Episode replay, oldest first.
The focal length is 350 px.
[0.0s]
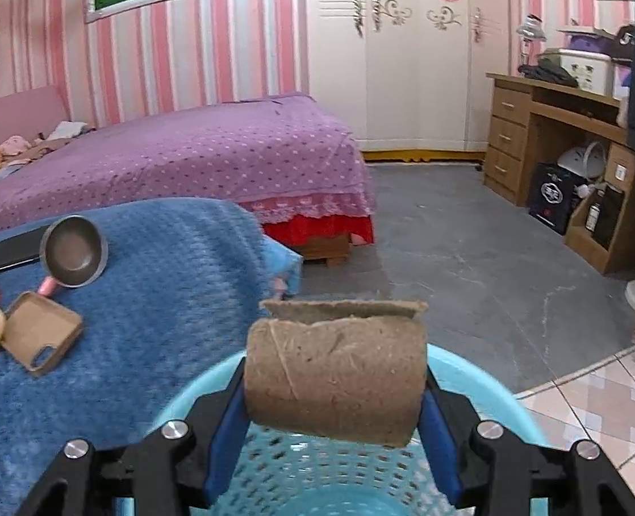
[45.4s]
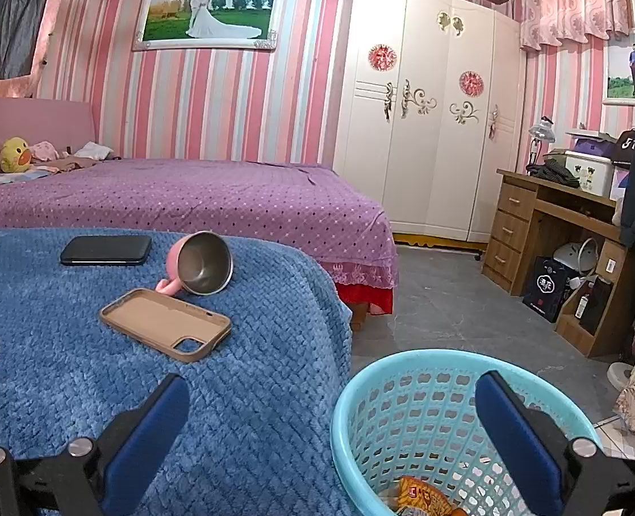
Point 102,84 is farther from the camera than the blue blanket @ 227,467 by 2.31 m.
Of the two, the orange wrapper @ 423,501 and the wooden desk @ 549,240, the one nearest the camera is the orange wrapper.
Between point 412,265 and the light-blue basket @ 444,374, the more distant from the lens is point 412,265.
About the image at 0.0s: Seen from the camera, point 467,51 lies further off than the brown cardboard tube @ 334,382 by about 1.98 m.
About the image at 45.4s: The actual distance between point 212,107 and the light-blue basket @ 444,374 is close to 2.99 m.
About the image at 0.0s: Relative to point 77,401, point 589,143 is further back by 1.11 m.
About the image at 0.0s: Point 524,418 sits 0.17 m from the camera.
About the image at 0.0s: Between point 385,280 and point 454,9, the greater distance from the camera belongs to point 454,9.
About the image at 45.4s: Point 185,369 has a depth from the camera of 0.28 m.
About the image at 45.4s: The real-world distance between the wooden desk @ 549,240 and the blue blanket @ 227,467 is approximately 2.16 m.
